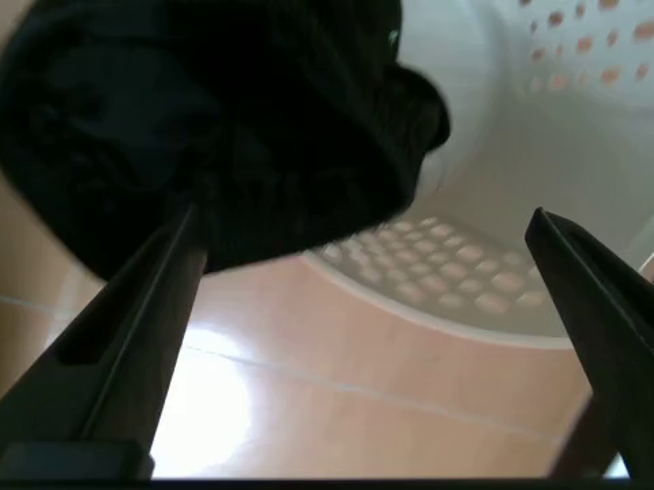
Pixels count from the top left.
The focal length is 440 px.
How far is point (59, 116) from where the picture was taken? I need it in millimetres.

About 231 mm

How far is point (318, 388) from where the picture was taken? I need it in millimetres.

About 670 mm

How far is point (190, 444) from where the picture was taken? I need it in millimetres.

About 659 mm

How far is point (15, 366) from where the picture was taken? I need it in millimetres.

About 593 mm

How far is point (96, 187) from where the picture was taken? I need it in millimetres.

About 253 mm

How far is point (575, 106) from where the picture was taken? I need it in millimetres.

About 470 mm

